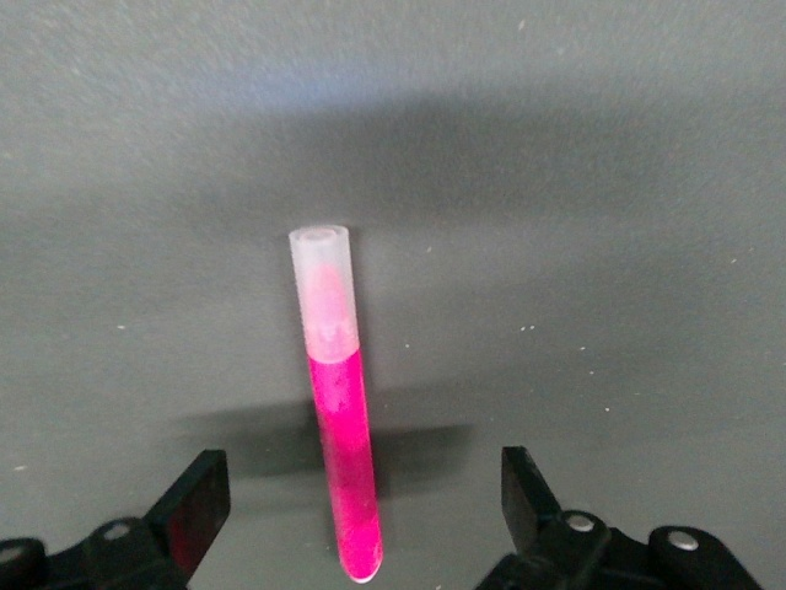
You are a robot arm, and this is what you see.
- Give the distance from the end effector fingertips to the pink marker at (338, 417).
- 3.2 centimetres.
